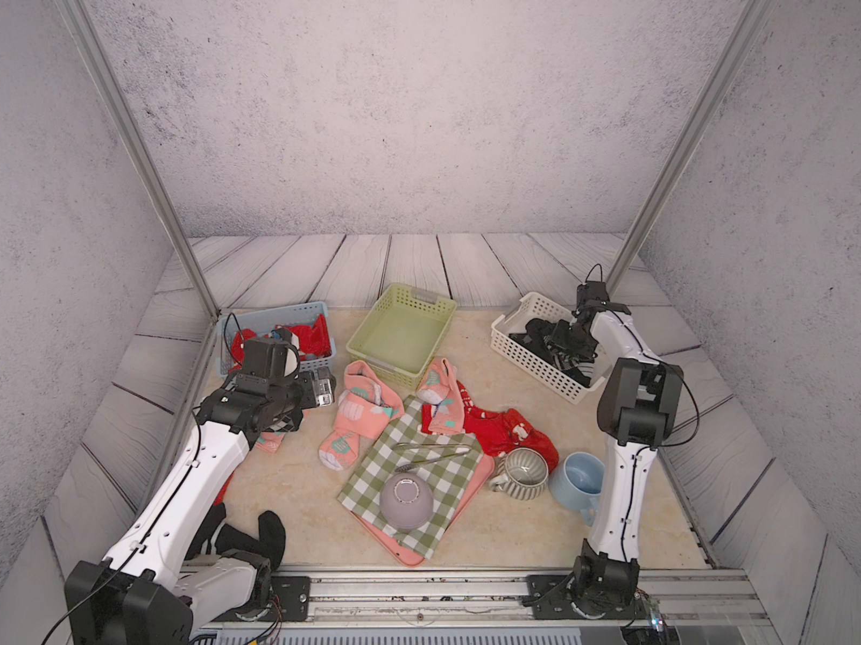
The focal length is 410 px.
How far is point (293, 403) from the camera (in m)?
0.673
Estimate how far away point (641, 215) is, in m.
1.021
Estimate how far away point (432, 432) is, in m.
0.951
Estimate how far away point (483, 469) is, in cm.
90.3
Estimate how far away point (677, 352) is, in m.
0.953
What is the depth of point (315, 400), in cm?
69.6
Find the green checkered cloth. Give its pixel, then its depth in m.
(447, 461), 0.914 m
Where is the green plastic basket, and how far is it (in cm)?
(400, 329), 119.6 cm
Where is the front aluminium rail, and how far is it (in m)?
(367, 594), 0.760 m
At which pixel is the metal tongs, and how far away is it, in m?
(450, 450), 0.932 m
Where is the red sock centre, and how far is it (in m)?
(495, 435), 0.916 m
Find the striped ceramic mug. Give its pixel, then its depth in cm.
(522, 473), 90.0 cm
